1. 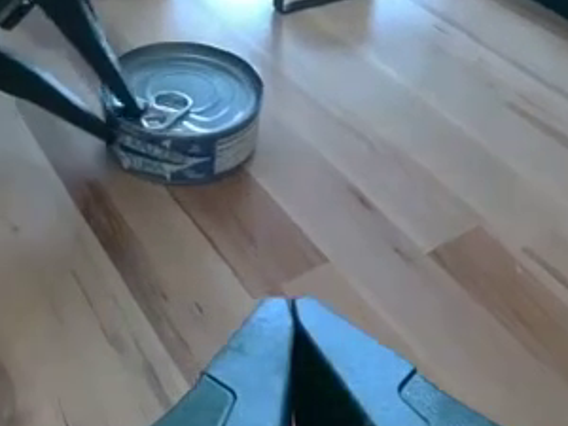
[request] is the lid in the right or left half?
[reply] left
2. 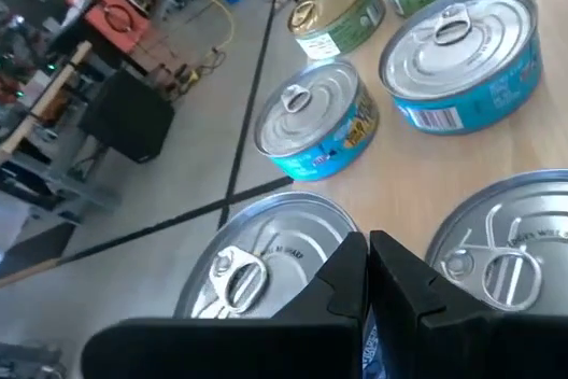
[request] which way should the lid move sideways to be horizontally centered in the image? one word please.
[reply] left
